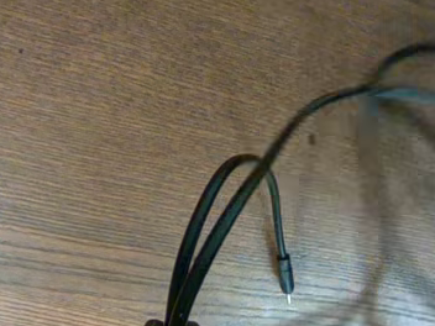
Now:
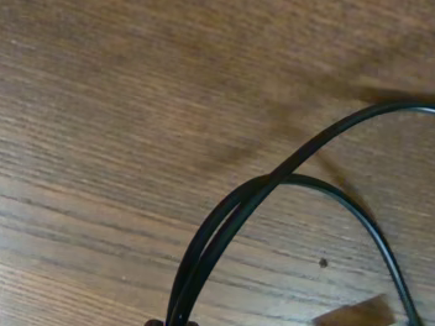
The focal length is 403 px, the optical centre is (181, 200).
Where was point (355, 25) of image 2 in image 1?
[189, 99]
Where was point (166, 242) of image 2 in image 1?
[81, 257]
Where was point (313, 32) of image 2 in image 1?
[163, 105]
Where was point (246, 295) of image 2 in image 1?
[145, 289]
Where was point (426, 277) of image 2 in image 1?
[267, 261]
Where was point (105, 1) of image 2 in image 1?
[18, 93]
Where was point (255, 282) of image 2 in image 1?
[150, 279]
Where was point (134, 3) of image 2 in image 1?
[38, 93]
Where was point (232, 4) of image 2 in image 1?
[106, 90]
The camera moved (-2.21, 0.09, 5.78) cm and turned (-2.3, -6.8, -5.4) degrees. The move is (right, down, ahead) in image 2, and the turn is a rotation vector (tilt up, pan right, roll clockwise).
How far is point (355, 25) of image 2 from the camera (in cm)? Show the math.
Match in image 1: (189, 99)
Lens distortion: small
Corrected for the turn = (189, 99) rotated by (2.3, 6.8, 5.4) degrees = (248, 84)
Shift in x = 248 − 355 = -107 px
Pixels from centre = 248 − 181 = 67 px
Depth = (focal length × move right − pixels from centre × move ahead) / shift = (403 × (-2.21) − 67 × 5.78) / (-107) = (-890.63 − 387.26) / (-107) = -1277.89 / (-107) = 11.9 cm
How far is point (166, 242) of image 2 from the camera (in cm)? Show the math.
Match in image 1: (81, 257)
Lens distortion: small
Corrected for the turn = (81, 257) rotated by (2.3, 6.8, 5.4) degrees = (127, 232)
Shift in x = 127 − 166 = -39 px
Pixels from centre = 127 − 181 = -54 px
Depth = (focal length × move right − pixels from centre × move ahead) / shift = (403 × (-2.21) − (-54) × 5.78) / (-39) = (-890.63 − (-312.12)) / (-39) = -578.51 / (-39) = 14.8 cm
